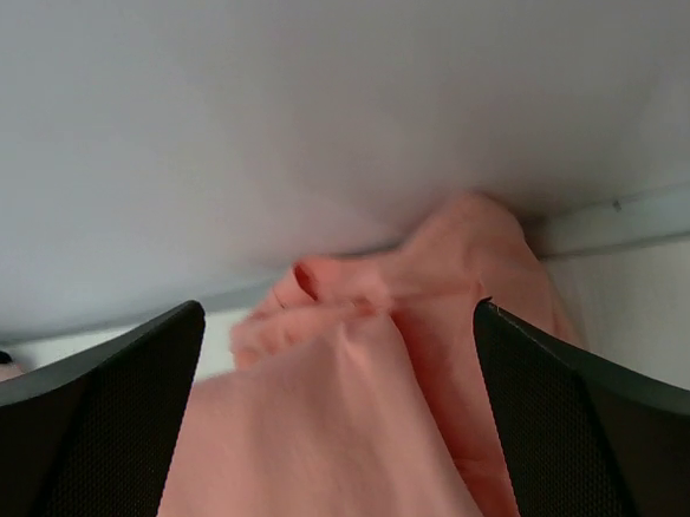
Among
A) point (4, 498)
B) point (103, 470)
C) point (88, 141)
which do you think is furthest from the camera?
point (88, 141)

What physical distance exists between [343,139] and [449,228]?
0.265 feet

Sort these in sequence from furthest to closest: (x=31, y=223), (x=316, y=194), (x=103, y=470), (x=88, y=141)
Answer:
1. (x=31, y=223)
2. (x=316, y=194)
3. (x=88, y=141)
4. (x=103, y=470)

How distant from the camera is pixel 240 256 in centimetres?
24.8

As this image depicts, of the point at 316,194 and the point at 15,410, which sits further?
the point at 316,194

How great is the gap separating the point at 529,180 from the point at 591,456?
0.12m

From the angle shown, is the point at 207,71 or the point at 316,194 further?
the point at 316,194

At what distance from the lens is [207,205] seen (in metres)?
0.19

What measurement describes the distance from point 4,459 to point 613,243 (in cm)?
21.6

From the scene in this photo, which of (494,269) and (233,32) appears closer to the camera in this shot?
(233,32)

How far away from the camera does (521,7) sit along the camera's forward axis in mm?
97

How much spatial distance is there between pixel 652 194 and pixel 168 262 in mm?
236

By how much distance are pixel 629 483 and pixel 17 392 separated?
100 millimetres

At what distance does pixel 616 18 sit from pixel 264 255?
186 mm

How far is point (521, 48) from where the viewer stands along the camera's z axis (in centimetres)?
10.9

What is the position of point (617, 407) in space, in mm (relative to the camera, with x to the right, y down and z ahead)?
(45, 24, 75)

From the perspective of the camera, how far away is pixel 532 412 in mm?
108

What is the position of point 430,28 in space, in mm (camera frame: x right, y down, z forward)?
(19, -52, 103)

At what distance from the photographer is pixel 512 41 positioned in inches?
4.20

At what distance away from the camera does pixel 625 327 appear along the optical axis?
0.19 meters

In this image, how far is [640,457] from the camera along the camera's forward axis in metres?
0.07

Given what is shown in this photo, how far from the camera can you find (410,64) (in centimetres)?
11.3

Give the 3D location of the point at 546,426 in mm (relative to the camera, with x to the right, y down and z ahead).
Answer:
(44, 37, 100)
